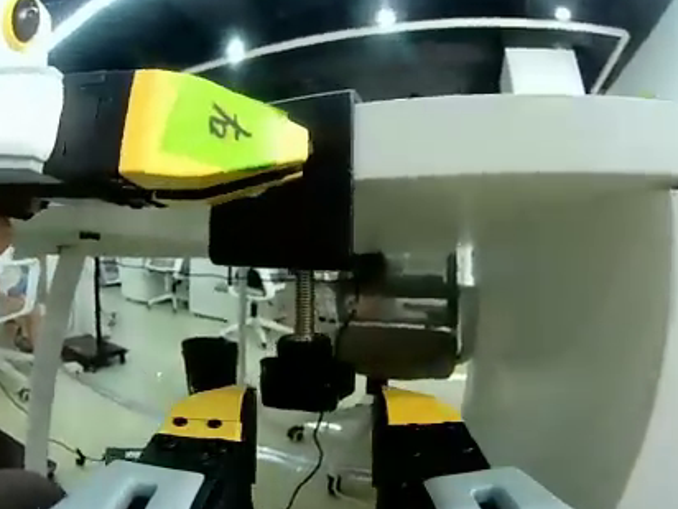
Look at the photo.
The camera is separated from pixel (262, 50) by 315.3 centimeters.
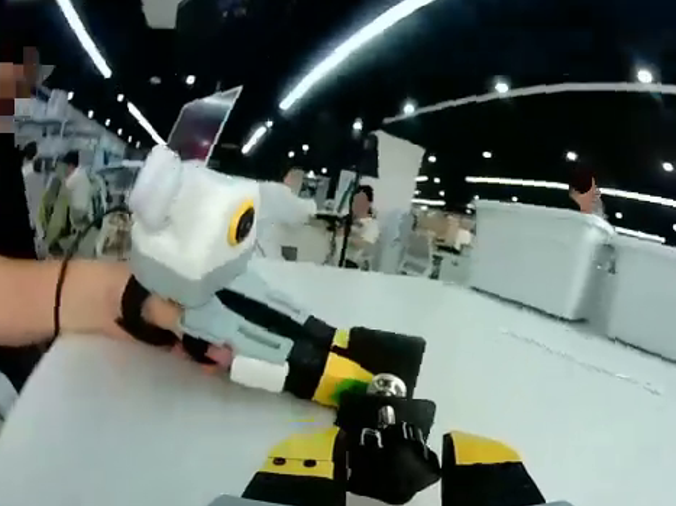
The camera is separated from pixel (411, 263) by 332.2 centimeters.
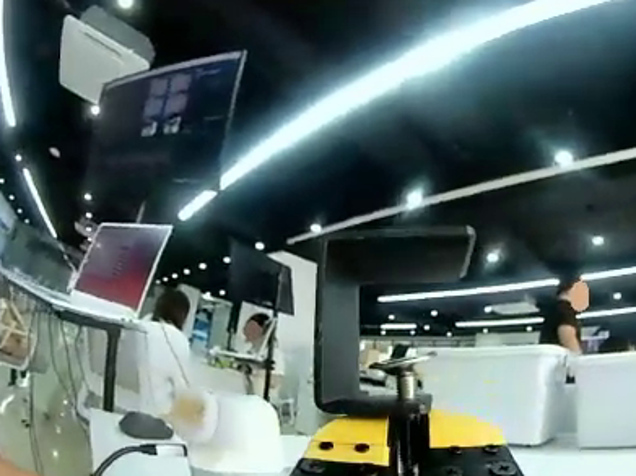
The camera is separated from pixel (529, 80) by 199.2 centimeters.
